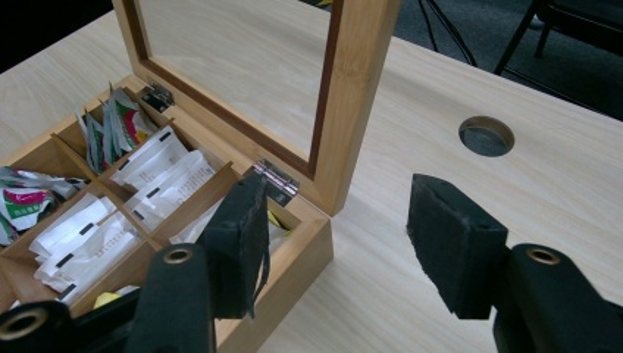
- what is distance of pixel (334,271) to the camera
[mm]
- About 249 millimetres.
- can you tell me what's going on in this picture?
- a black robot gripper is over a pale wooden table, next to an open wooden box with compartments full of sachets and packets.
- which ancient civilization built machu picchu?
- the inca
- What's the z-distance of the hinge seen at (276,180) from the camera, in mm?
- Roughly 210 millimetres.
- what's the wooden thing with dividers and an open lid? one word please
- box
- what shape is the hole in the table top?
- round
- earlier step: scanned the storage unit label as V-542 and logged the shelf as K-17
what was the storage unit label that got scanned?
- the storage unit label was scanned as V-542.
